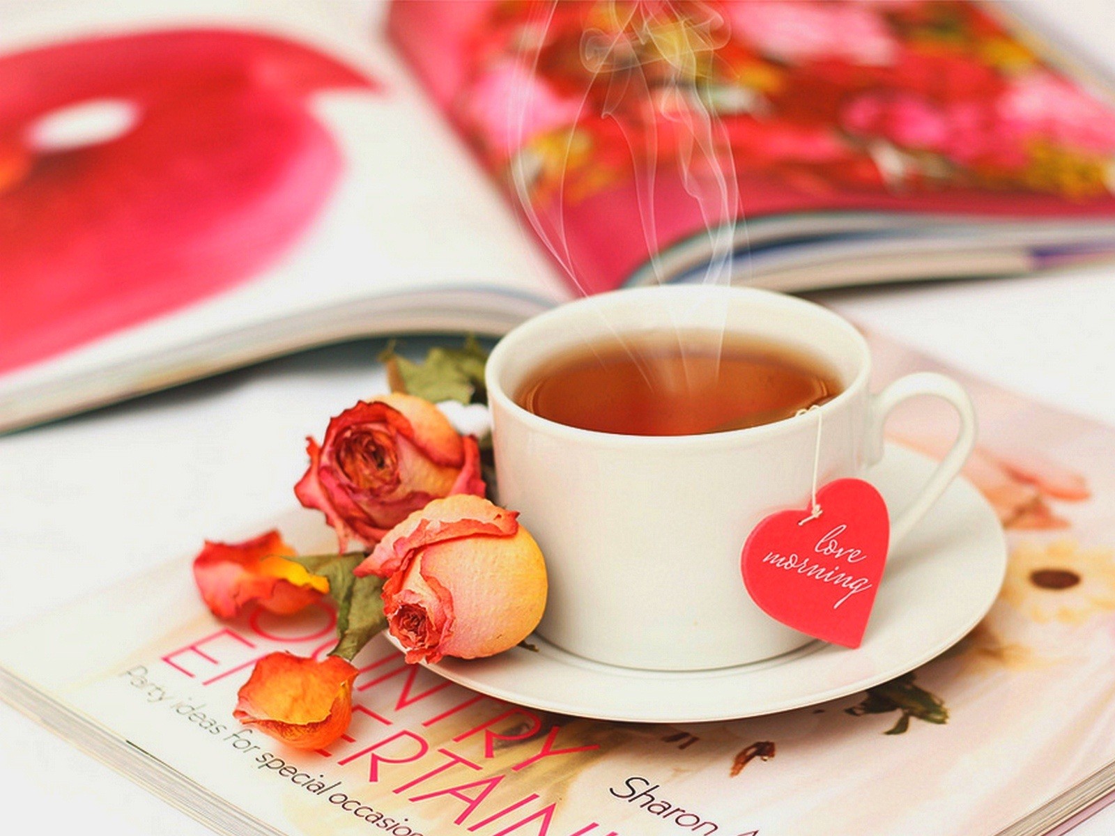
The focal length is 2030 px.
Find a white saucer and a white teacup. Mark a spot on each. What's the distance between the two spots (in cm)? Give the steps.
White saucer: at (810, 673), depth ≈ 43.5 cm
White teacup: at (683, 490), depth ≈ 42.6 cm
Offset in the image plane ≈ 4.8 cm
Depth offset = 43.5 − 42.6 = 0.9 cm
Distance = √(offset in the image plane² + depth offset²) = √(4.8² + 0.9²) = 4.9 cm
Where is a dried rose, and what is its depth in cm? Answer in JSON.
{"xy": [385, 466], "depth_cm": 45.9}
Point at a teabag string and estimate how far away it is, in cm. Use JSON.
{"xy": [817, 455], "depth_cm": 43.6}
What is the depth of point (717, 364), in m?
0.480
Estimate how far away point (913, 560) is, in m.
0.475
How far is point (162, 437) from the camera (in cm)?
60.8
